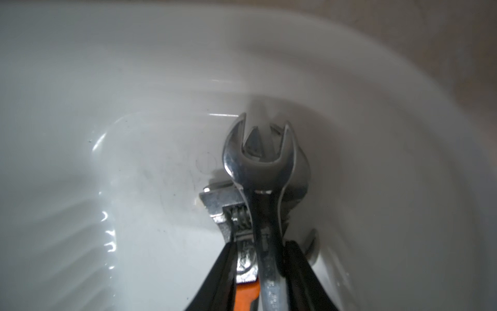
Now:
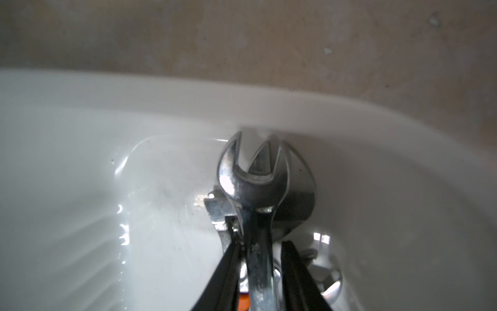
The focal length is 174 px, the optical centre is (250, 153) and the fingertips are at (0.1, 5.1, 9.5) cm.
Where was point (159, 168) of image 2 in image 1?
[138, 150]
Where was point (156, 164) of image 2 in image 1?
[135, 146]
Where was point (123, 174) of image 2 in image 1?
[101, 157]
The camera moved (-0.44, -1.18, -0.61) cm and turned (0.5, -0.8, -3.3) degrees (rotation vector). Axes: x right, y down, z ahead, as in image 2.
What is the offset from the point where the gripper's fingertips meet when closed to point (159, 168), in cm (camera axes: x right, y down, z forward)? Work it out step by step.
Match in image 1: (138, 150)
Lens distortion: small, but non-square pixels can throw off triangulation
Depth ≈ 9.2 cm
Right of the camera = (x - centre x) × depth / focal length = (159 - 250) × 9.2 / 174 = -4.8 cm
Down from the camera = (y - centre y) × depth / focal length = (168 - 153) × 9.2 / 174 = 0.8 cm
From the fingertips = (right, down, depth) - fingertips = (-4.8, 0.8, 9.2) - (0.1, 5.1, 9.5) = (-4.9, -4.3, -0.3) cm
Is that point where the fingertips would close? no
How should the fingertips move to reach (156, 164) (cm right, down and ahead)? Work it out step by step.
Match in image 1: (135, 146)
Lens distortion: small
With the camera's turn undone = (135, 146) rotated by (-0.5, 0.8, 3.3) degrees = (139, 141)
Parallax in y = 141 - 164 = -23 px
Pixels from centre = 141 - 153 = -12 px
Depth = (focal length × move down - pixels from centre × move ahead) / parallax = (174 × (-1.18) - (-12) × (-0.61)) / (-23) = (-205.32 - 7.32) / (-23) = -212.64 / (-23) = 9.2 cm
Right of the camera = (x - centre x) × depth / focal length = (156 - 250) × 9.2 / 174 = -5.0 cm
Down from the camera = (y - centre y) × depth / focal length = (164 - 153) × 9.2 / 174 = 0.6 cm
From the fingertips = (right, down, depth) - fingertips = (-5.0, 0.6, 9.2) - (0.1, 5.1, 9.5) = (-5.1, -4.5, -0.3) cm
Is that point where the fingertips would close? no
